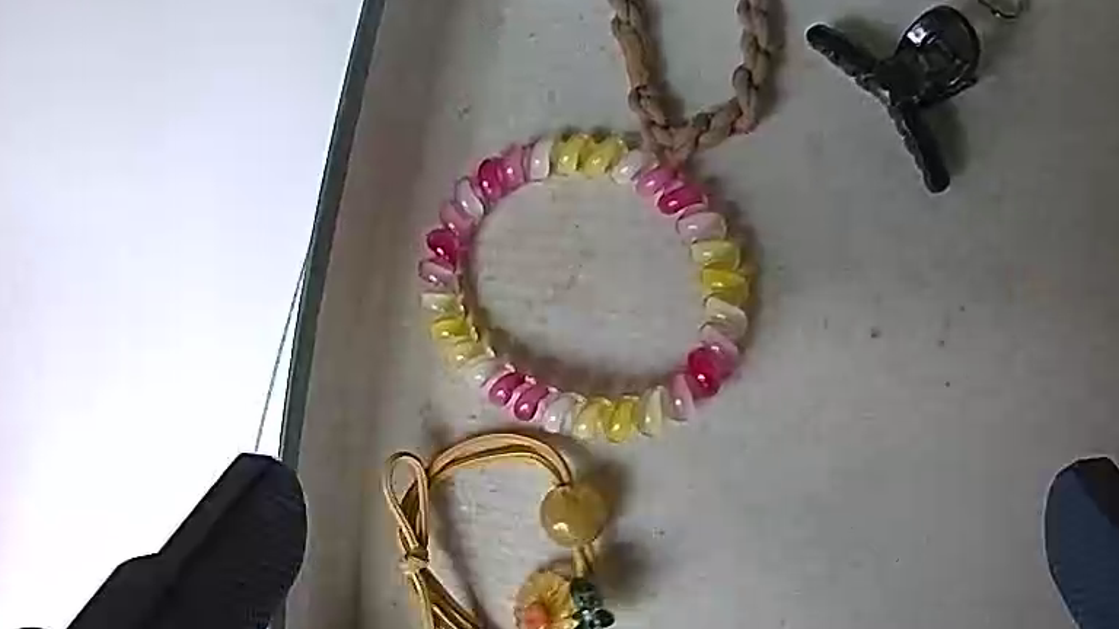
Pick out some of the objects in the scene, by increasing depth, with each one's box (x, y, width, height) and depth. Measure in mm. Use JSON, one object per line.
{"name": "black hair clip", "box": [804, 6, 177, 188], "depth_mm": 179}
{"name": "colorful beaded bracelet", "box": [418, 132, 334, 311], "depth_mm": 181}

